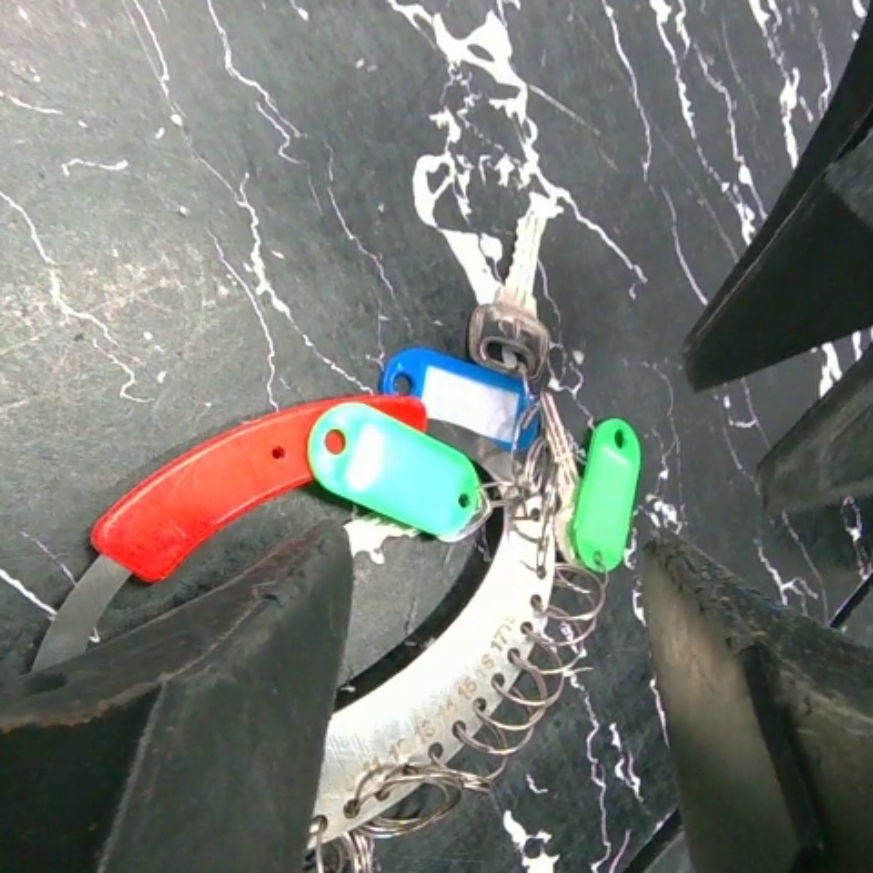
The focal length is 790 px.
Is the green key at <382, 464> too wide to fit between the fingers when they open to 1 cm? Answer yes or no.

yes

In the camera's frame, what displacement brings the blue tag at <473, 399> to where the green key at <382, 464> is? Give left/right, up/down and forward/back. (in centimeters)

2.1 to the left; 1.7 down; 2.7 back

